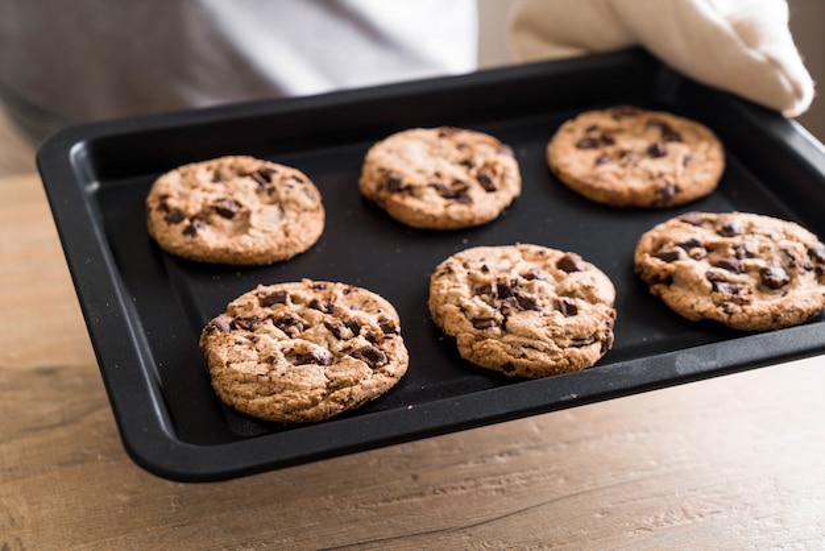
From one end to the other, the chocolate chip cookie near <303, 351> is roughly 8.2 cm.
